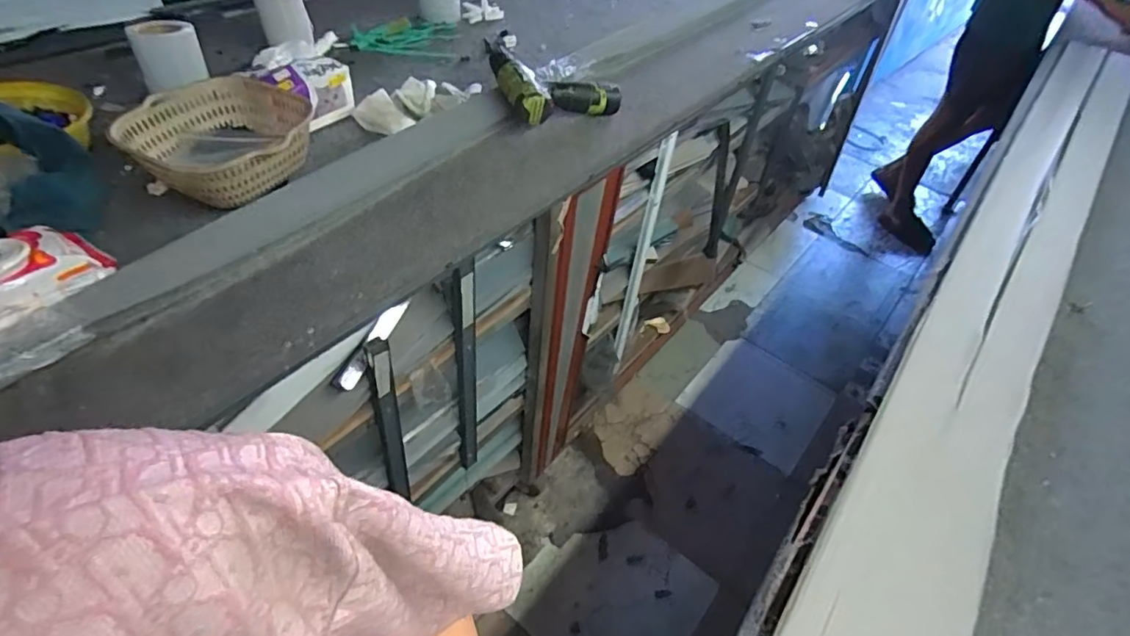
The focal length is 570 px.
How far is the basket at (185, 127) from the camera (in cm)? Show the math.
Edge pixels: (108, 139), (309, 139)
Actual size ≈ 24.6 cm
Size in the image = 309 - 108 = 201 px
Depth = focal length * actual size / size in the image = 570 * 24.6 / 201 = 69.8 cm
